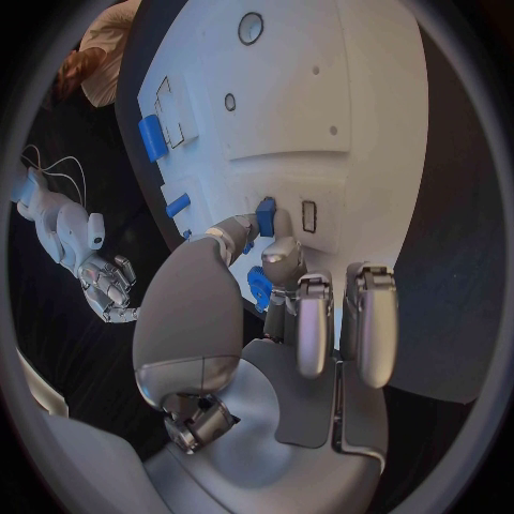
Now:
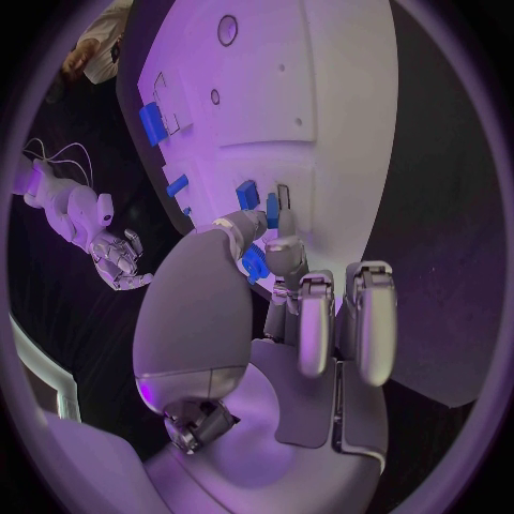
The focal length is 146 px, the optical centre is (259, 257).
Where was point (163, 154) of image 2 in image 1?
[162, 173]
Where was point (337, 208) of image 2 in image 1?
[368, 225]
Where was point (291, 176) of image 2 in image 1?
[320, 191]
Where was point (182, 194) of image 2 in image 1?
[182, 215]
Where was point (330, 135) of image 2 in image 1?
[364, 146]
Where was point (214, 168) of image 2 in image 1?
[222, 186]
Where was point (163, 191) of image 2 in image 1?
[160, 212]
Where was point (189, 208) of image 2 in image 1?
[189, 231]
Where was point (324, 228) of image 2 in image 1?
[352, 248]
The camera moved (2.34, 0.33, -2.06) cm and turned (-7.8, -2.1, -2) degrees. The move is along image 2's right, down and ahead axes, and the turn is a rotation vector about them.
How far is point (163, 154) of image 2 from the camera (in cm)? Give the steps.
Match in image 1: (162, 173)
Lens distortion: too large to triangulate
Depth ~ 23.1 cm
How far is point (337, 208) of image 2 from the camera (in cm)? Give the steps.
Match in image 1: (368, 225)
Lens distortion: too large to triangulate
Depth ~ 10.5 cm
